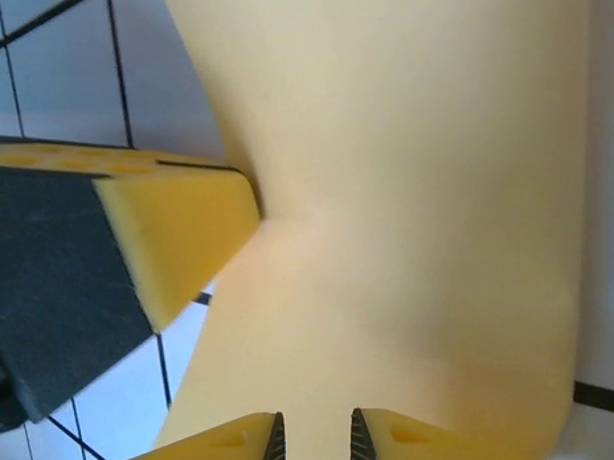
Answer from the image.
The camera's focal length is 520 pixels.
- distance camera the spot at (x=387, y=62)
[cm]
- about 10.1 centimetres
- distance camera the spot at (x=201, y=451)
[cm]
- about 7.3 centimetres
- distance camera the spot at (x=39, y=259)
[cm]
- about 10.3 centimetres
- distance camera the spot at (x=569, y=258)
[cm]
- about 8.4 centimetres
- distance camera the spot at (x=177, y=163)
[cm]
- about 13.4 centimetres
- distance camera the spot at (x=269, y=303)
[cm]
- about 14.0 centimetres
